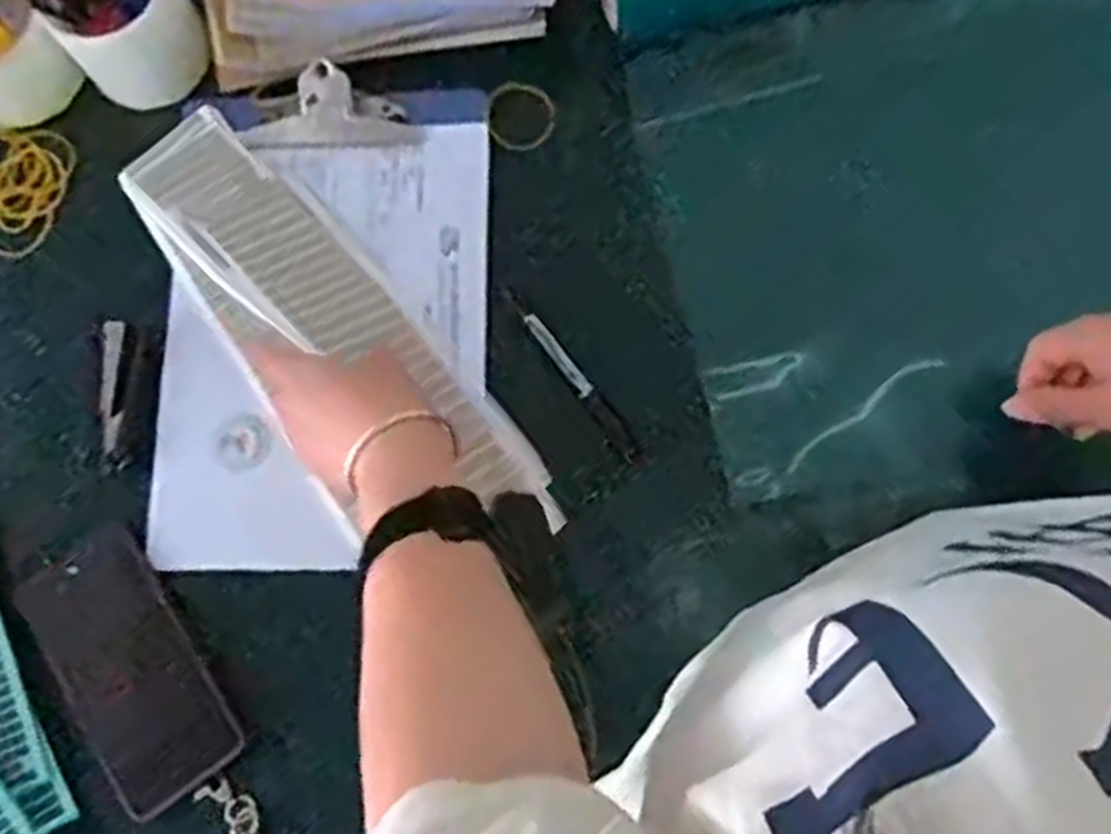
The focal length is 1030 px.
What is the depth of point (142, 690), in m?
0.618
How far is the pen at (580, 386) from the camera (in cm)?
66.7
